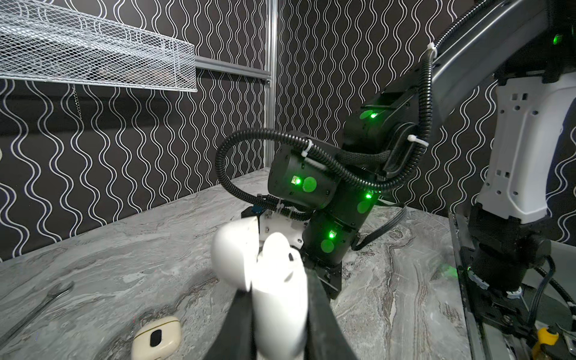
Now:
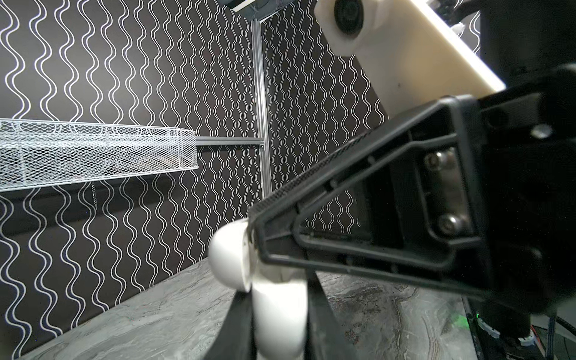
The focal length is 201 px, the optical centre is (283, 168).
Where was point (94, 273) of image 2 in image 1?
[88, 188]
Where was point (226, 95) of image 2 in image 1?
[231, 10]
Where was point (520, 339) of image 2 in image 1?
[508, 292]
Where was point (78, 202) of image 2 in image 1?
[62, 111]
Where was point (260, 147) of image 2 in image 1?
[266, 82]
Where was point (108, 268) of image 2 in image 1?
[103, 185]
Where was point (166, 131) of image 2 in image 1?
[160, 41]
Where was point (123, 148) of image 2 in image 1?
[108, 53]
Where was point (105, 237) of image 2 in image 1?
[97, 154]
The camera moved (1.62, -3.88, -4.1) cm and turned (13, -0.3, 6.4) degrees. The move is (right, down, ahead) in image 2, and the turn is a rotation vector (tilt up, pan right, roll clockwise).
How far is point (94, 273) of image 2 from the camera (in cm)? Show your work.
In image 1: (88, 188)
Lens distortion: small, but non-square pixels can throw off triangulation
Depth ≈ 50.7 cm
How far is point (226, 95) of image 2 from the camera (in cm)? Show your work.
In image 1: (231, 10)
Lens distortion: small, but non-square pixels can throw off triangulation
Depth ≈ 86.4 cm
